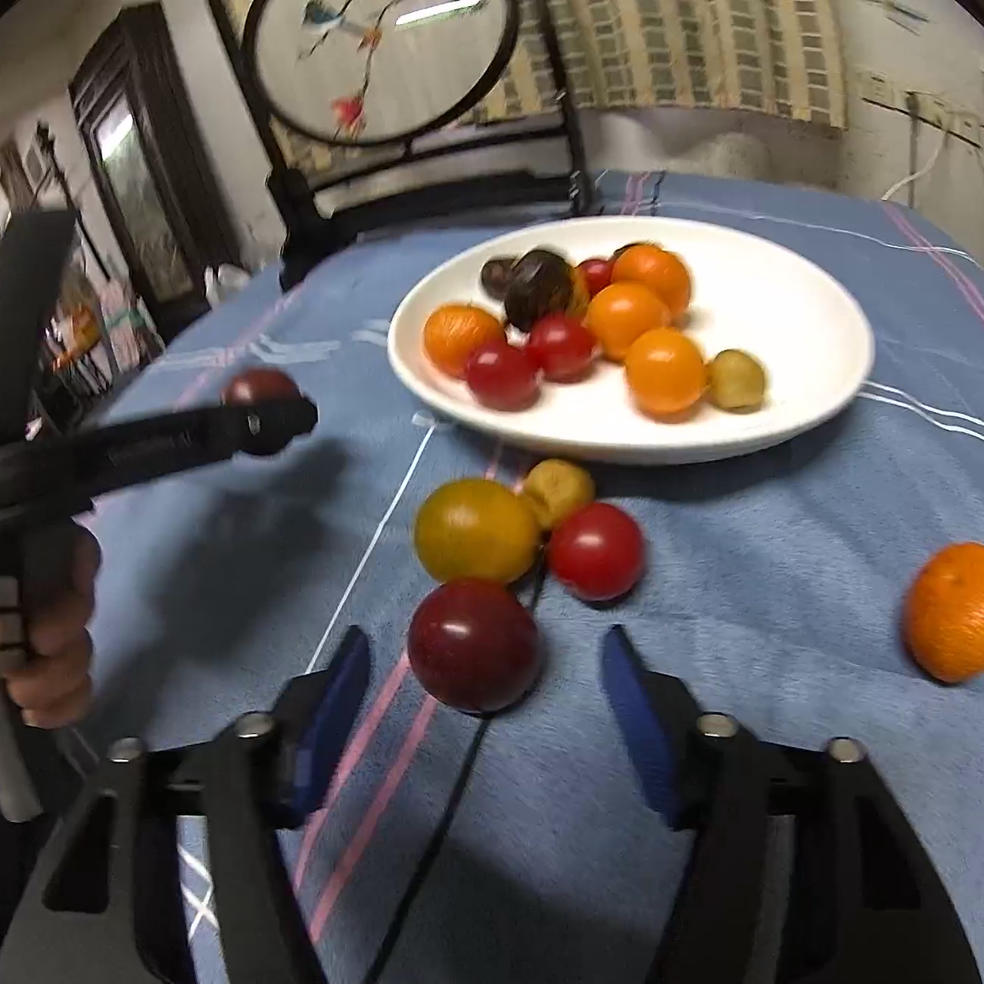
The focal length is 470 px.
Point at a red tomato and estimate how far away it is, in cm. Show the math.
Pixel: (596, 551)
Opposite edges: (565, 519), (632, 586)
Size in the image = sqrt((632 - 565)^2 + (586 - 519)^2) = 95 px
True size ≈ 2.9 cm
Distance = focal length * true size / size in the image = 470 * 2.9 / 95 = 14.3 cm
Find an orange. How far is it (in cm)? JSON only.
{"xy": [664, 363], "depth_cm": 16.5}
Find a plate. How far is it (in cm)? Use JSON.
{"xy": [760, 298], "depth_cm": 22.6}
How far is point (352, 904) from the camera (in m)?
0.097
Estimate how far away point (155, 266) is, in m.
1.250
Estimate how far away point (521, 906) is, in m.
0.092
